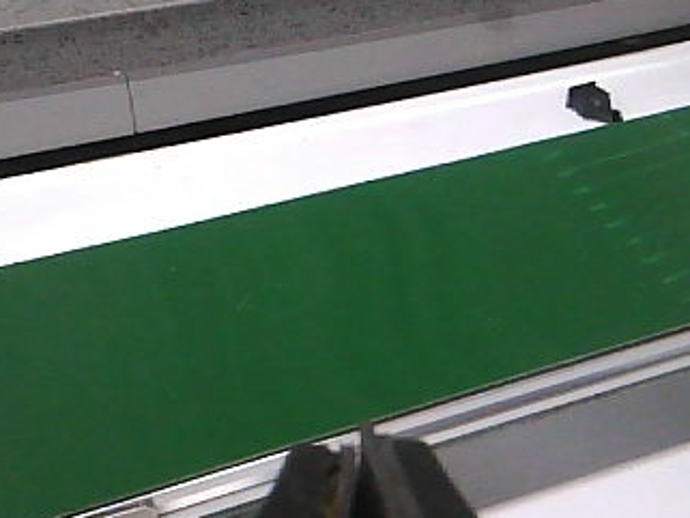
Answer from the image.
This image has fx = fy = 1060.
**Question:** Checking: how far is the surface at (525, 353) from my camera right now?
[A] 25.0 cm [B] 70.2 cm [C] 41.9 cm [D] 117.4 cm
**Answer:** [C]

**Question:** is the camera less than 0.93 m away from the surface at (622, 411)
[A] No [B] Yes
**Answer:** [B]

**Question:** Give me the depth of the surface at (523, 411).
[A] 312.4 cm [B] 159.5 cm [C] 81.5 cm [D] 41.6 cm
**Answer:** [D]

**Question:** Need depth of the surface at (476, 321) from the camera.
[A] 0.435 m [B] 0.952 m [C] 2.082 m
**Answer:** [A]

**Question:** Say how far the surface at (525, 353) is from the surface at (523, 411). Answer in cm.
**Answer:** 2.3 cm

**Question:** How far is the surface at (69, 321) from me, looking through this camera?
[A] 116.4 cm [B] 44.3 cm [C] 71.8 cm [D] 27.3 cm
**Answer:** [B]

